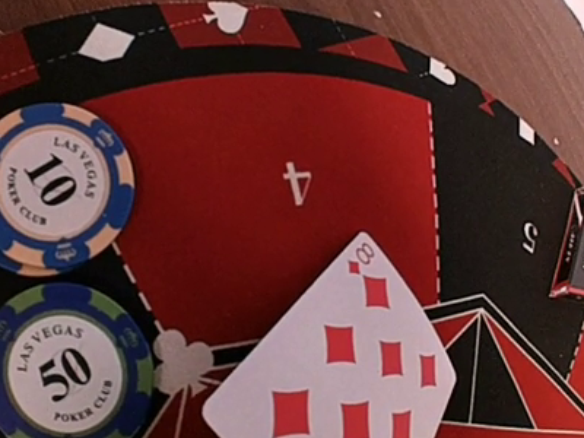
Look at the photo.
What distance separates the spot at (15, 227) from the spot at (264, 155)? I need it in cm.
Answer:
7.2 cm
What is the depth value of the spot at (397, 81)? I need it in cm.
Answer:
17.9 cm
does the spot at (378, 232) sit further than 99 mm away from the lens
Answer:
Yes
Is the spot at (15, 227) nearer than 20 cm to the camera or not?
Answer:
Yes
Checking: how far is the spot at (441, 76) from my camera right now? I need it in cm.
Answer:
19.3 cm
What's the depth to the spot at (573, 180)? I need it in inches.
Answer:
9.0 in
